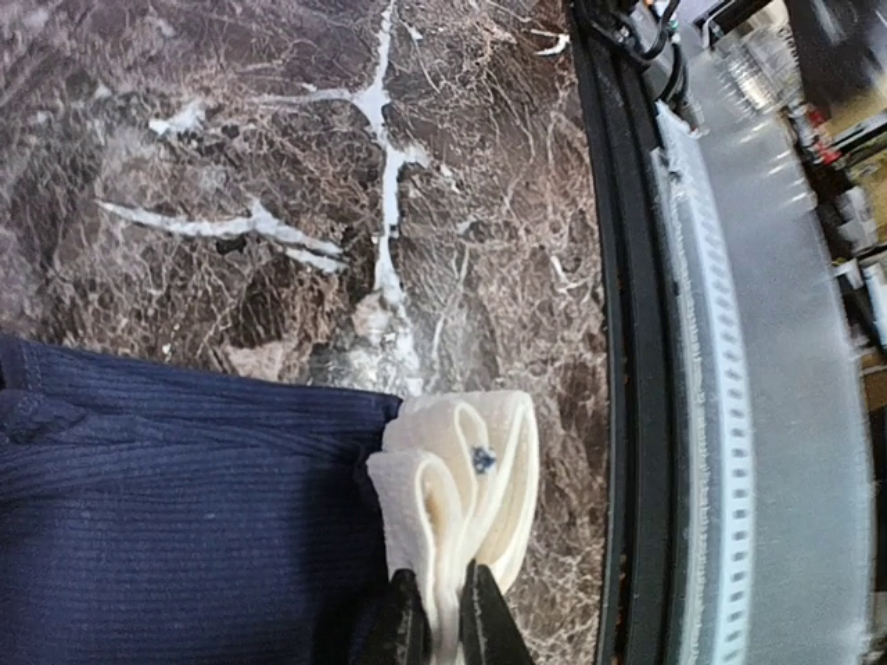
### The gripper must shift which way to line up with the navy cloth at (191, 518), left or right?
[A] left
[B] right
A

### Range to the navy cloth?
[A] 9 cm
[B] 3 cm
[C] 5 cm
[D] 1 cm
A

